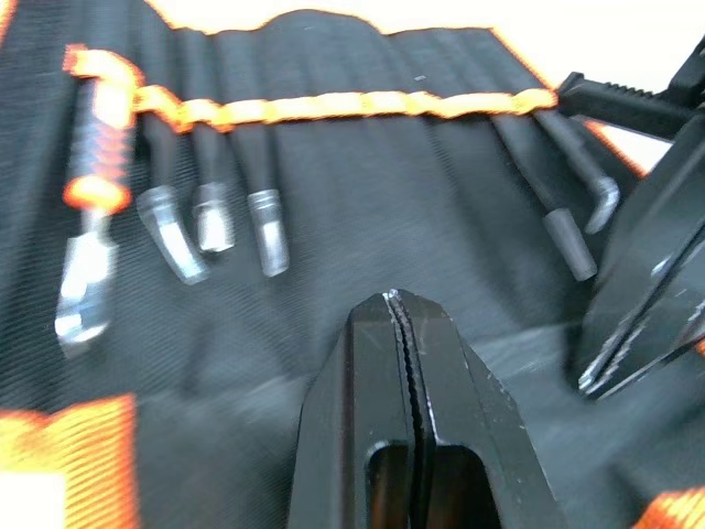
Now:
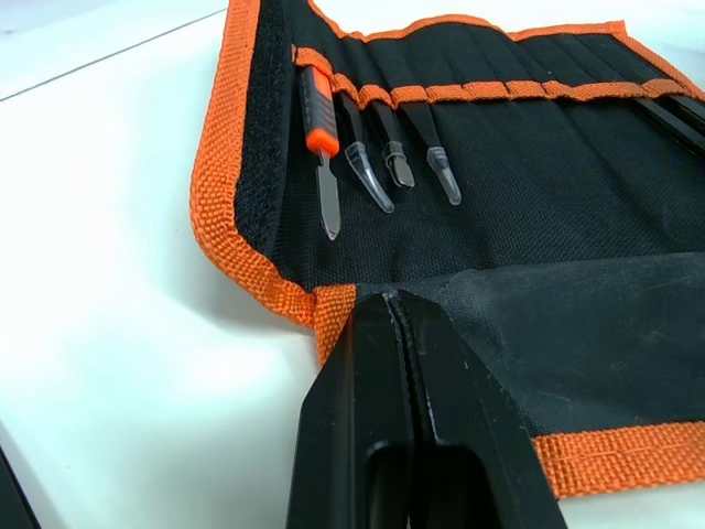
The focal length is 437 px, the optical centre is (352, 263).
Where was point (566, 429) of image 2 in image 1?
out of view
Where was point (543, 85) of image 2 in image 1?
[408, 97]
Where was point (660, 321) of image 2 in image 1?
hidden
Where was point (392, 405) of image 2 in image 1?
on the gripper
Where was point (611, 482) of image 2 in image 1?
out of view
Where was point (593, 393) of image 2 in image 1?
out of view
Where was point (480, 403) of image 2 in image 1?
on the gripper
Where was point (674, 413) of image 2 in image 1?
out of view
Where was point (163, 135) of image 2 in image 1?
out of view
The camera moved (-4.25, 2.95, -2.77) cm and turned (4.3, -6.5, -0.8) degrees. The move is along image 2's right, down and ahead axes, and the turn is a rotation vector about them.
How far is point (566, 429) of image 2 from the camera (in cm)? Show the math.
Same point in image 1: out of view, so can't triangulate
Depth by eye ≈ 8.6 cm
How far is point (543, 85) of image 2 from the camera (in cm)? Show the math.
Same point in image 1: (408, 97)
Lens distortion: small
Corrected for the turn = (408, 97) rotated by (-4.3, 6.5, 0.8) degrees = (459, 132)
Parallax in x = 459 − 543 = -84 px
Pixels from centre = 459 − 352 = 107 px
Depth = (focal length × move right − pixels from centre × move ahead) / parallax = (437 × (-4.25) − 107 × (-2.77)) / (-84) = (-1857.25 − (-296.39)) / (-84) = -1560.86 / (-84) = 18.6 cm
